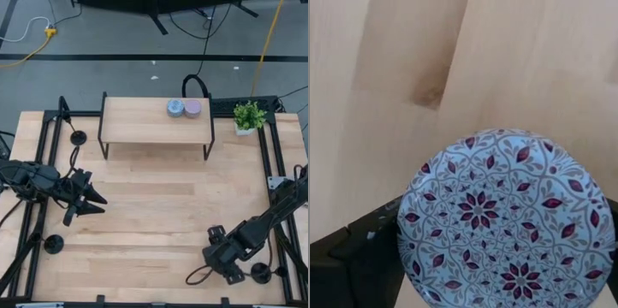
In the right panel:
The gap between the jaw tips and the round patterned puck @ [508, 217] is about 1.3 inches.
